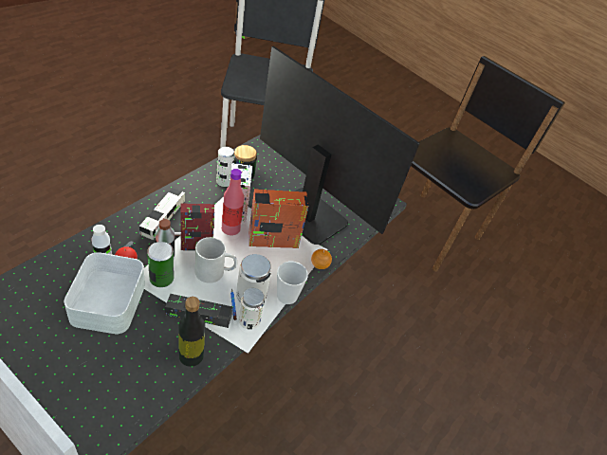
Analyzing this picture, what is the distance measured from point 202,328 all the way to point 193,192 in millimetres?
628

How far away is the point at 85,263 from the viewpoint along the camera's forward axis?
1.364 metres

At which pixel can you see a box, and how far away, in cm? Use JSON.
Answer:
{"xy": [207, 310], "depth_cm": 136.0}

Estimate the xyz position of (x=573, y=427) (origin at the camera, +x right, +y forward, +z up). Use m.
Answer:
(1.080, 2.087, -0.803)

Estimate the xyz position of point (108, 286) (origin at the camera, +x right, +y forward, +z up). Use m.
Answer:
(-0.523, 1.400, -0.159)

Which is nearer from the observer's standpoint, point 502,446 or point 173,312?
point 173,312

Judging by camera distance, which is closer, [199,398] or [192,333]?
[192,333]

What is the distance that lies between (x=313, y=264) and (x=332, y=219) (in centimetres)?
22.2

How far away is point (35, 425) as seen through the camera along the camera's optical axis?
38.04 inches

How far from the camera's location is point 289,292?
4.619 feet

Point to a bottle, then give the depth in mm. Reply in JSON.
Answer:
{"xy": [232, 205], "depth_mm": 1511}

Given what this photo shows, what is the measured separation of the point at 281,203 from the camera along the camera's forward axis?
1.472 metres

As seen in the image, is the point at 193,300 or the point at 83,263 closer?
the point at 193,300

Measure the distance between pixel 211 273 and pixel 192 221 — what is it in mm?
155

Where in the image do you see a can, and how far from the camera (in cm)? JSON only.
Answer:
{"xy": [225, 166], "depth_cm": 168.0}

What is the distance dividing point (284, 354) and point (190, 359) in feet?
2.891

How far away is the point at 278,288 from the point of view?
1430 millimetres

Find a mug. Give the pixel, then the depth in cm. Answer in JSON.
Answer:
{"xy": [211, 266], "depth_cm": 141.7}

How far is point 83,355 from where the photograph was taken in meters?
1.258

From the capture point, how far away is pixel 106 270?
1429 millimetres

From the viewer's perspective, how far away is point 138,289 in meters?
1.361
